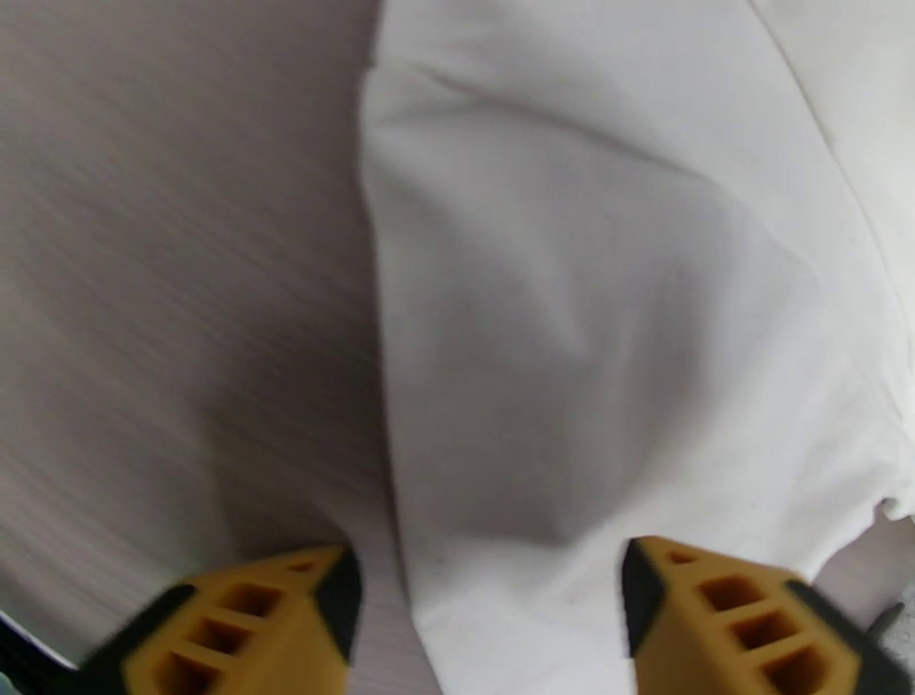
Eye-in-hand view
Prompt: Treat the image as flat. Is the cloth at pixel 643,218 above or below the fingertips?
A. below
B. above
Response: B. above

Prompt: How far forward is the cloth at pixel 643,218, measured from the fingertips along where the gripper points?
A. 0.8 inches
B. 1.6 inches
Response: A. 0.8 inches

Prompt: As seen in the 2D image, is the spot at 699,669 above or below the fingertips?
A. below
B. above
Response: A. below

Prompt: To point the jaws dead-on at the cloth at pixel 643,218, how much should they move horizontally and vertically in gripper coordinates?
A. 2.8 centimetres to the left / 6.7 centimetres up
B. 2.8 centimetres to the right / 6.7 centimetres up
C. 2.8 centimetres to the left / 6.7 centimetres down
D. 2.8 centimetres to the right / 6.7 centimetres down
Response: B. 2.8 centimetres to the right / 6.7 centimetres up

